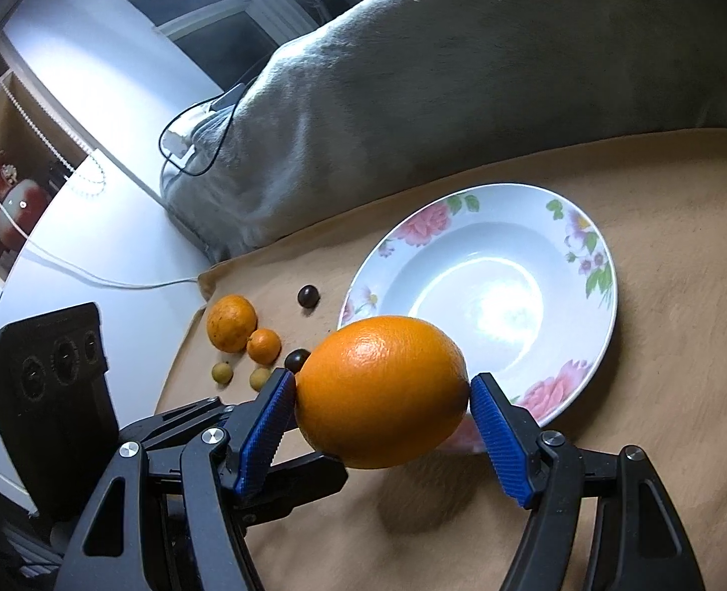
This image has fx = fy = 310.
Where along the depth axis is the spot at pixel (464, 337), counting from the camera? Close to 0.182 meters.
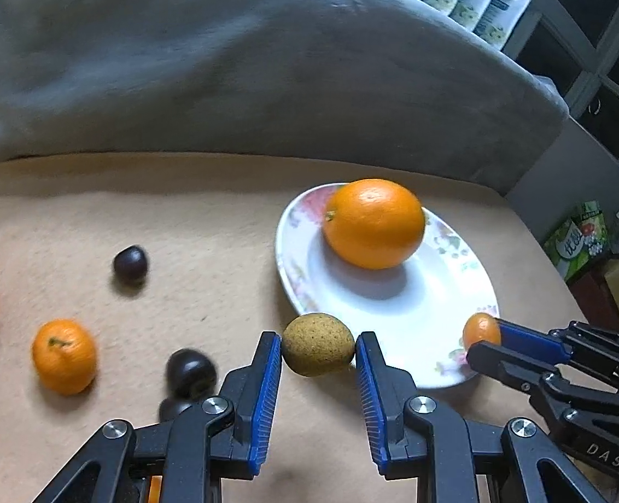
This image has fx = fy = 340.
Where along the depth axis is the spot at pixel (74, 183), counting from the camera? Close to 0.207 meters.
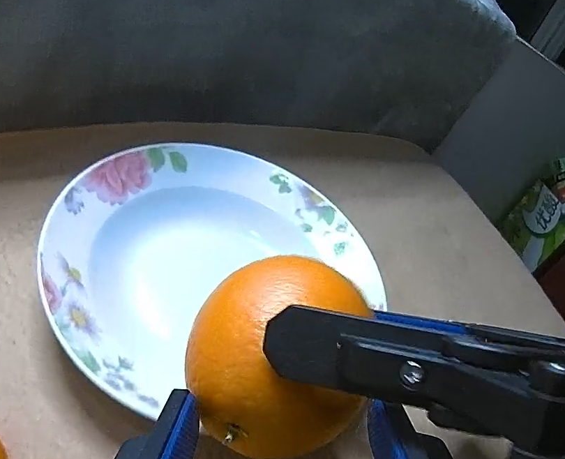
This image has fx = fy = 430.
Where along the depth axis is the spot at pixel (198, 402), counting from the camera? Close to 0.113 meters.
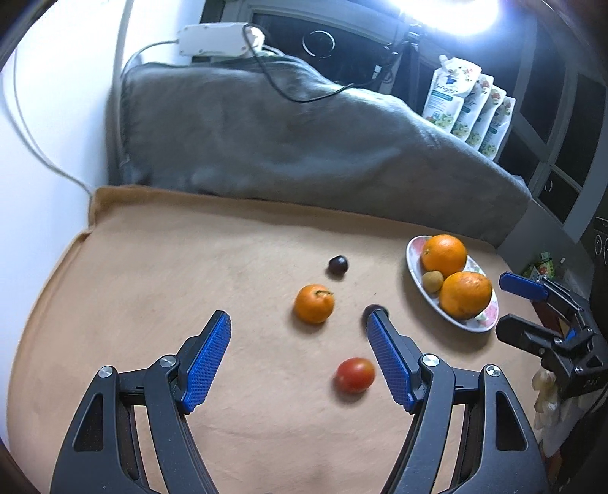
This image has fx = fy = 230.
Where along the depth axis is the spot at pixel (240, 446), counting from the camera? Close to 0.119 meters.
